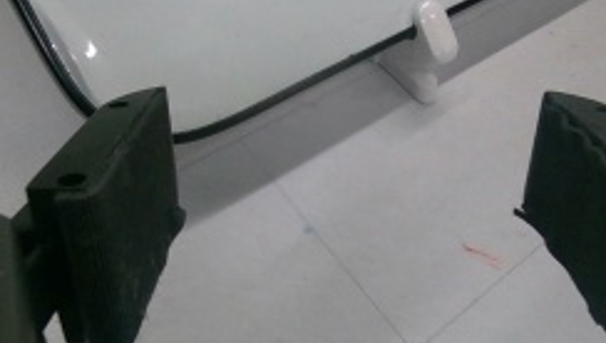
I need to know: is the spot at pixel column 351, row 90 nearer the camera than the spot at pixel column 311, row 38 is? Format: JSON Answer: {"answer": false}
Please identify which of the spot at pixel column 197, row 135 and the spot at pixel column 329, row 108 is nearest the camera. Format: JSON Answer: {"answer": "spot at pixel column 197, row 135"}
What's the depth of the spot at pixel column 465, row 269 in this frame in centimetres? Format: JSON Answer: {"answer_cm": 17.3}
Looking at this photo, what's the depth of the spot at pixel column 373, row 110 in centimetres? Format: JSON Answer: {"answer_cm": 20.7}
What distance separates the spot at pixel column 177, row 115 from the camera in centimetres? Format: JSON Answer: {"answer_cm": 15.3}
